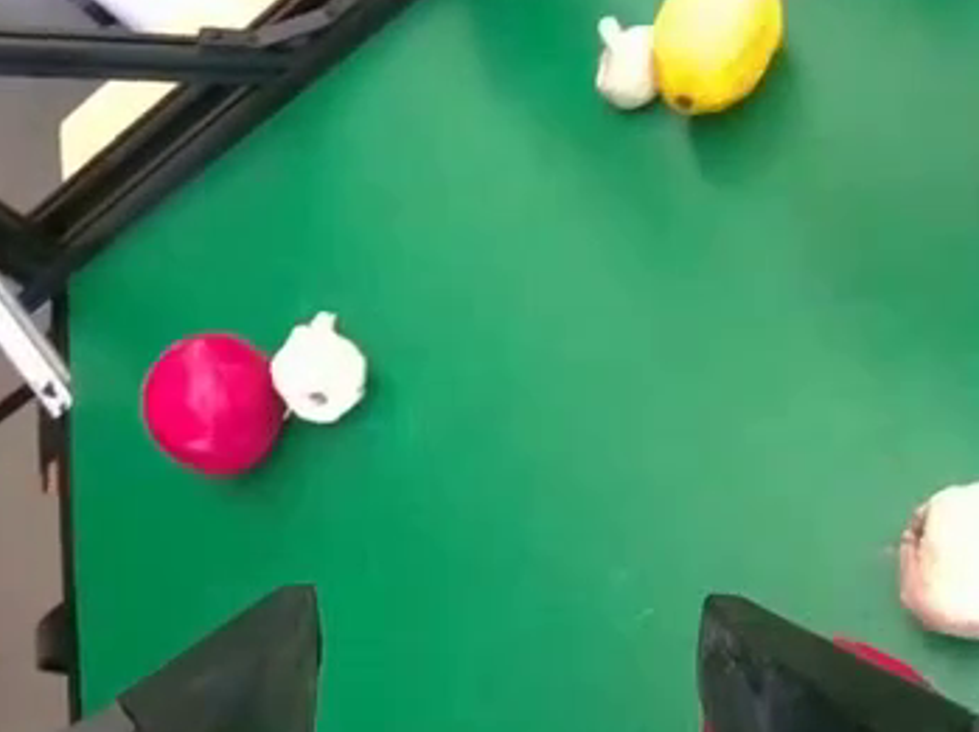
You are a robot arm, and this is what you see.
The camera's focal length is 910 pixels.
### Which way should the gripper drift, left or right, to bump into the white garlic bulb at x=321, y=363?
left

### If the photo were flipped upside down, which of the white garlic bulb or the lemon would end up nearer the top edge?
the white garlic bulb

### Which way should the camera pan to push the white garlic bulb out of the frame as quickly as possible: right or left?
right

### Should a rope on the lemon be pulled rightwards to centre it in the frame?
no

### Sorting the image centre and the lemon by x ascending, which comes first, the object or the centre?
the centre

